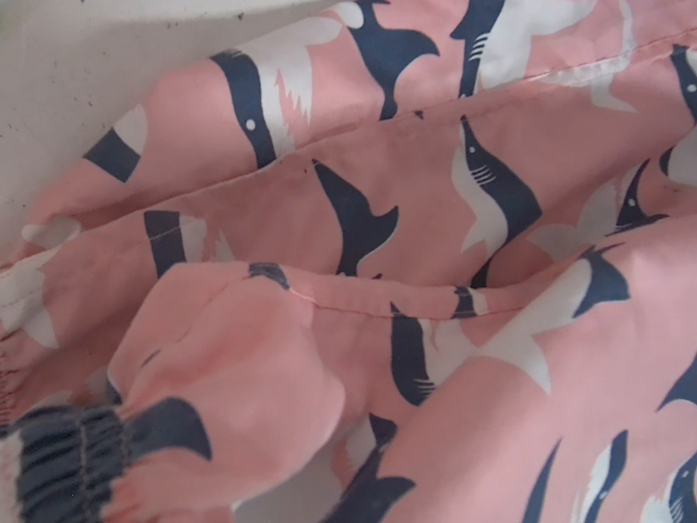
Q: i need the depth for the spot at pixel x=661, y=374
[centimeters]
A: Close to 22.4 cm.
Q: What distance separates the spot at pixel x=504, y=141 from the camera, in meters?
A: 0.270 m or so.
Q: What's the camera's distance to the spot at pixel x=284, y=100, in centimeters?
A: Roughly 20.2 cm from the viewpoint.
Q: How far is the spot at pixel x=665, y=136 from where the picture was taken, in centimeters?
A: The spot at pixel x=665, y=136 sits about 32.6 cm away.
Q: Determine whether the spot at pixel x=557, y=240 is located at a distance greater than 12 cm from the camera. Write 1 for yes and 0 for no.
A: 1
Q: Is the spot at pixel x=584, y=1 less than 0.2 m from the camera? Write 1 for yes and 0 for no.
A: 0
